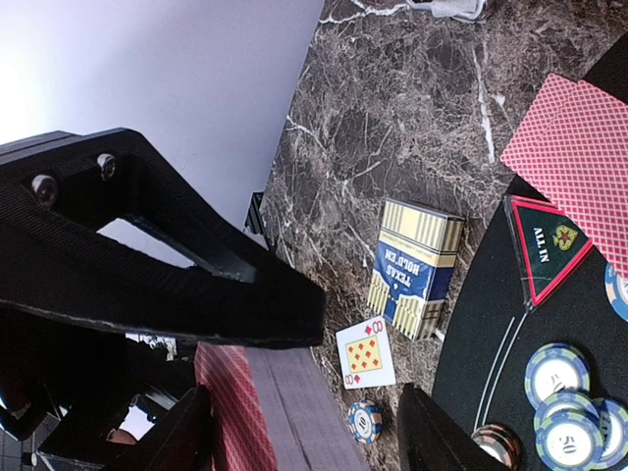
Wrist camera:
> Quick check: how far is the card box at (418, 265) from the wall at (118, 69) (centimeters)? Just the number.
50.0
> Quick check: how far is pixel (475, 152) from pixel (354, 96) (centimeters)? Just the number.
17.6
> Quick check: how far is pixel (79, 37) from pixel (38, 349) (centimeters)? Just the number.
50.8
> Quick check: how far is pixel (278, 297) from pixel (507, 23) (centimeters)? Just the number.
22.6
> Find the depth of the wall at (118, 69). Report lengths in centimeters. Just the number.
42.0
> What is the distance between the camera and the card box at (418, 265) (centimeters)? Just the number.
22.0
